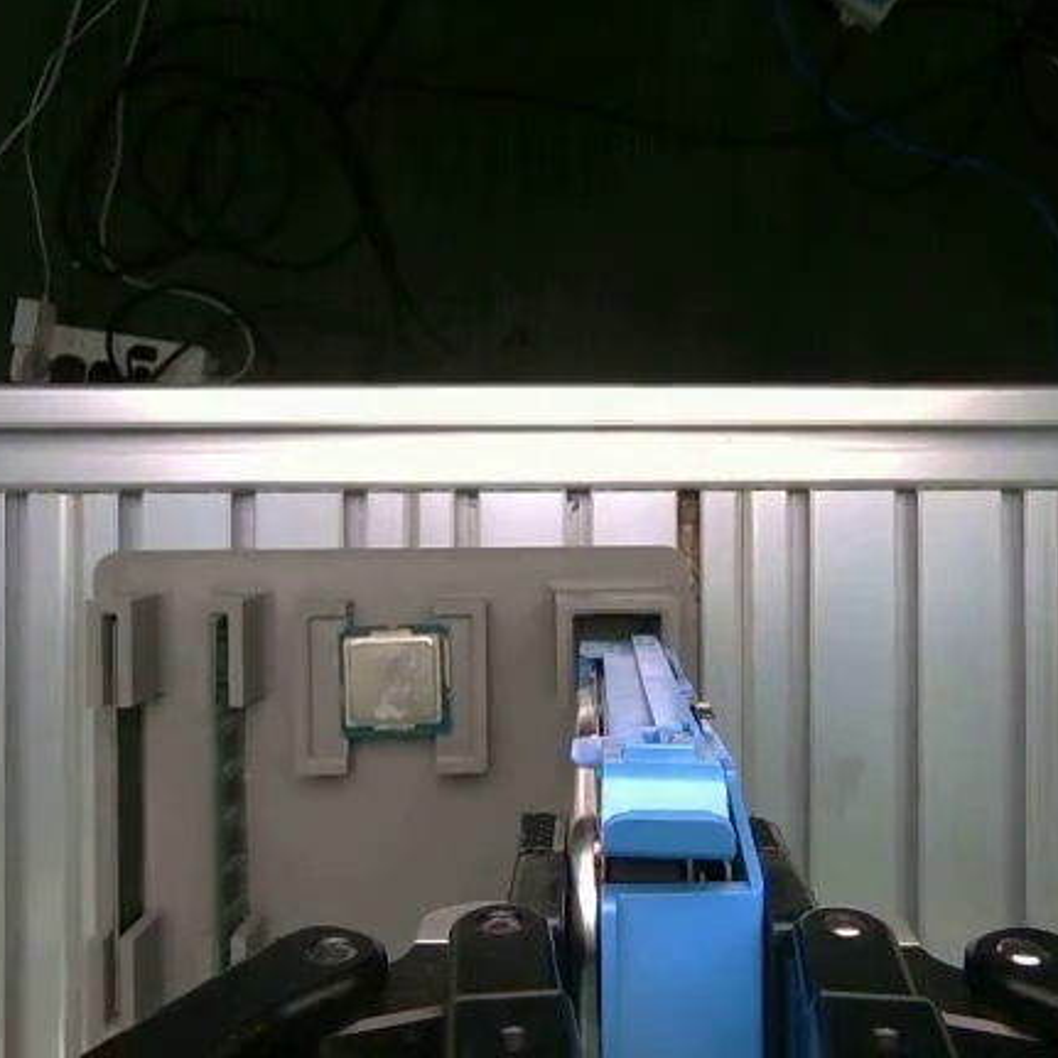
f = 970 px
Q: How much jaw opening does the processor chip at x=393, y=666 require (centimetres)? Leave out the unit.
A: 3.4
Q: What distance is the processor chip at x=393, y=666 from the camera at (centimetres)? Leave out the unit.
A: 32.5
